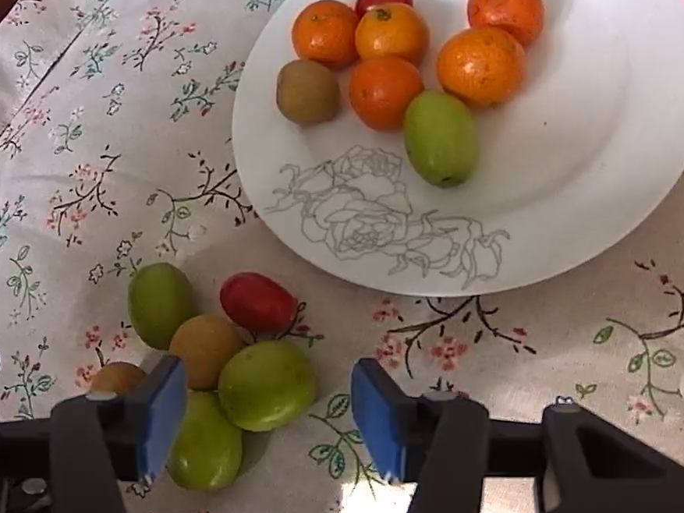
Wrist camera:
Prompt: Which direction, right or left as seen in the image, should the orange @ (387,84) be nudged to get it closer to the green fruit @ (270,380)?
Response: left

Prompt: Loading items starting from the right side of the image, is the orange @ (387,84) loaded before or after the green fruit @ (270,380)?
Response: before

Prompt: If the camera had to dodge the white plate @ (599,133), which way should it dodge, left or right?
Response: left

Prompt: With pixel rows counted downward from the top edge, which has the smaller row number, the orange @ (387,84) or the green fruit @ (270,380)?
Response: the orange

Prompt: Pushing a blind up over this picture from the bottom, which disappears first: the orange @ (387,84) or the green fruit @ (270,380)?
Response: the green fruit

